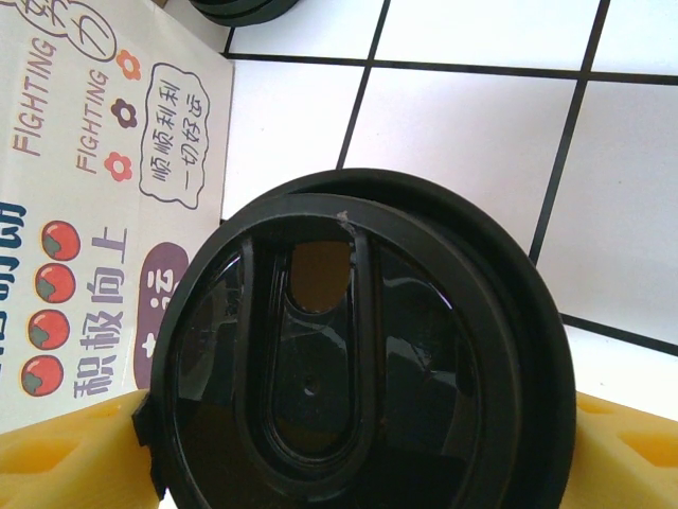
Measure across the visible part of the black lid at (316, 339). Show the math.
Physical span ≈ 7.7 cm
Edges: (158, 339), (566, 339)
Span in the image = 566 - 158 = 408 px
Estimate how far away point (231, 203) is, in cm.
24.2
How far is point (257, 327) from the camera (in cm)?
7.8
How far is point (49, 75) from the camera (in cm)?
15.4
